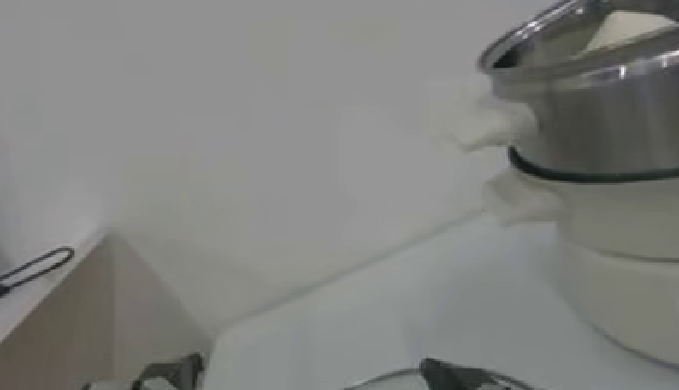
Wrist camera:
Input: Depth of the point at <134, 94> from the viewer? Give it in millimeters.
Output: about 687 millimeters
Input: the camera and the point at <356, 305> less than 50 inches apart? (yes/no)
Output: yes
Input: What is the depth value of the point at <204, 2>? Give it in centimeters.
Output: about 66 centimeters
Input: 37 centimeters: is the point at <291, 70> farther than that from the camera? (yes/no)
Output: yes
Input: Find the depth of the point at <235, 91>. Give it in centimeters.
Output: about 69 centimeters
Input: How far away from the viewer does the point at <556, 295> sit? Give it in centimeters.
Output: about 51 centimeters
